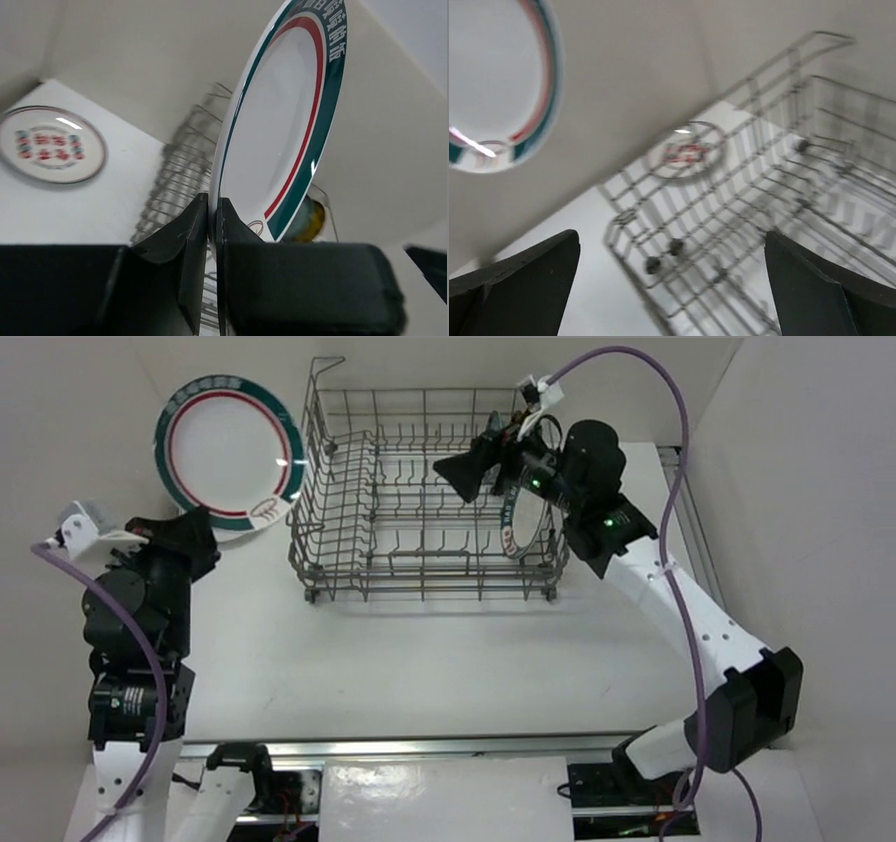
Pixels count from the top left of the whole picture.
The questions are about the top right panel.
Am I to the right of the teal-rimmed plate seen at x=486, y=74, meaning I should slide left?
Yep.

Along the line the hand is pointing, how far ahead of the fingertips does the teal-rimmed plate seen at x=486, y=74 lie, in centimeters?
I'd say 19.9 cm.

